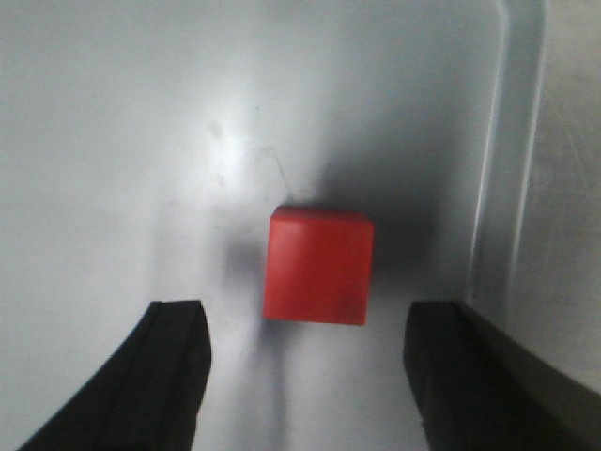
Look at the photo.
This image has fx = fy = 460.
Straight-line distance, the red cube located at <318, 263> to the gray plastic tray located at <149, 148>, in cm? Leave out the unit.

8.5

